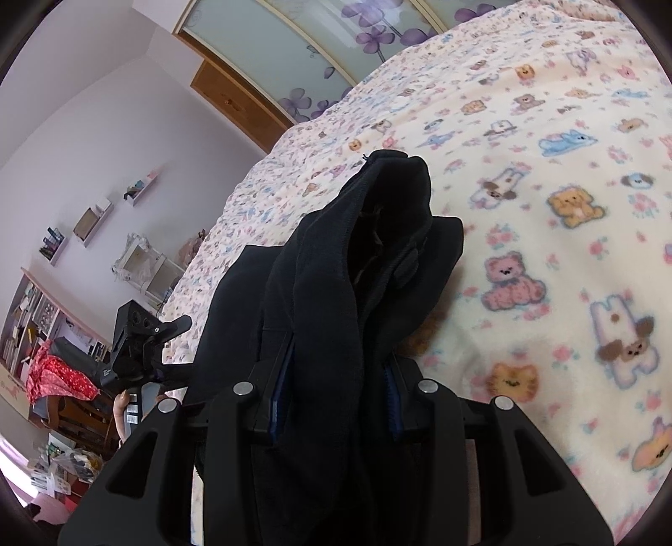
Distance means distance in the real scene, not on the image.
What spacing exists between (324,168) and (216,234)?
0.561 m

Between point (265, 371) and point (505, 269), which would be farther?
point (505, 269)

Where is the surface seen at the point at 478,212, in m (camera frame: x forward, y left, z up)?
(0.150, -0.095, 0.040)

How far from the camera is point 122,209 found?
6.015 feet

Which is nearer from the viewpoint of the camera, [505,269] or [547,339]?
[547,339]

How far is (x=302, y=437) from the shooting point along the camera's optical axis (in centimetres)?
8.9

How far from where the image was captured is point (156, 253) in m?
1.870

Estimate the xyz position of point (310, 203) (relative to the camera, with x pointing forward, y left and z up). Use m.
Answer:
(0.398, 0.039, 0.110)

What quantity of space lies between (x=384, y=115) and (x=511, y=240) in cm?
41.5

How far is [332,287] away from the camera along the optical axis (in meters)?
0.099

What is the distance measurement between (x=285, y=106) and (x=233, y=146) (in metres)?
1.240

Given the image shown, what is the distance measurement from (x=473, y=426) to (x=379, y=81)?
1.033m

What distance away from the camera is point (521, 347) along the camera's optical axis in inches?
3.59

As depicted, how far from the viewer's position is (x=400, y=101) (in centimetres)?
43.6

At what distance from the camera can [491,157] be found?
0.165 meters

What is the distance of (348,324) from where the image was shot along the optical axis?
0.095 metres

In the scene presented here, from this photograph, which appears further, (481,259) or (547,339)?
(481,259)

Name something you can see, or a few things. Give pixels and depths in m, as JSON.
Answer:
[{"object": "bed", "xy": [546, 176], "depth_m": 0.118}]
